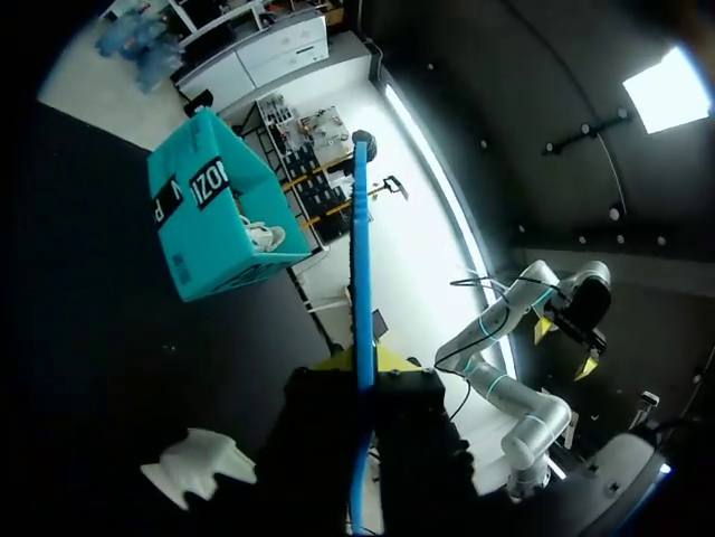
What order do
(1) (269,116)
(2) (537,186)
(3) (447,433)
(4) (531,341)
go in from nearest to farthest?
(3) (447,433)
(2) (537,186)
(1) (269,116)
(4) (531,341)

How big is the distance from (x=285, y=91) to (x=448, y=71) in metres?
2.35

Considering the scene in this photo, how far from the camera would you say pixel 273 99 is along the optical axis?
2.64 m

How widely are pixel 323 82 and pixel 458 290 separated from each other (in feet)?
12.56

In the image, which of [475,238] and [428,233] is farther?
[428,233]

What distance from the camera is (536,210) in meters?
2.42

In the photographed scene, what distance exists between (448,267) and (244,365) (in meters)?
3.28

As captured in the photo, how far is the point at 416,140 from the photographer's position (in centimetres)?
298.8

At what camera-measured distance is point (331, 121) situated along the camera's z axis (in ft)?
10.22

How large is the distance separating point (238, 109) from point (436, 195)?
311.4cm

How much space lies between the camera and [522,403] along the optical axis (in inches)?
16.31

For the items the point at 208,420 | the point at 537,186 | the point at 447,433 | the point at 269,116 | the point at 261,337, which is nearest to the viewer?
the point at 447,433

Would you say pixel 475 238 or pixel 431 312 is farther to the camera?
pixel 431 312

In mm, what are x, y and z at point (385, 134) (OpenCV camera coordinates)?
(356, -1953, 3205)

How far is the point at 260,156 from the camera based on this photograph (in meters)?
3.07

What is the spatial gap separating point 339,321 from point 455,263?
190.1 cm

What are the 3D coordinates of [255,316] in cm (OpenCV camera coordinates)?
(-24.8, 12.2, 49.6)

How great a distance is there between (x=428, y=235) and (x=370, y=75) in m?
2.91

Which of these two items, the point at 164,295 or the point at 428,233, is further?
the point at 428,233

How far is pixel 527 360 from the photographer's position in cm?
324.6

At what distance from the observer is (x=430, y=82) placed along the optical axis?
2704 mm

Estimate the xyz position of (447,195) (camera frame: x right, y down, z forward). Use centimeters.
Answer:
(115.7, -92.7, 298.0)

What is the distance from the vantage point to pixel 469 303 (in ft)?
10.89
